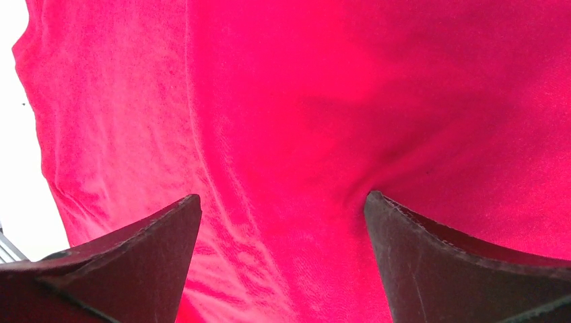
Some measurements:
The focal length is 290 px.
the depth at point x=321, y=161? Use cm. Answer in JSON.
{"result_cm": 15.1}

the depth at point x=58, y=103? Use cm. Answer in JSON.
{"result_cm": 26.2}

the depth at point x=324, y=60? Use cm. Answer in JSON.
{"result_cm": 13.9}

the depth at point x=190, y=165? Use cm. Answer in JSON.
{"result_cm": 19.4}

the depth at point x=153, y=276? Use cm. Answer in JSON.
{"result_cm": 9.6}

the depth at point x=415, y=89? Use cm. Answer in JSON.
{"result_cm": 12.6}

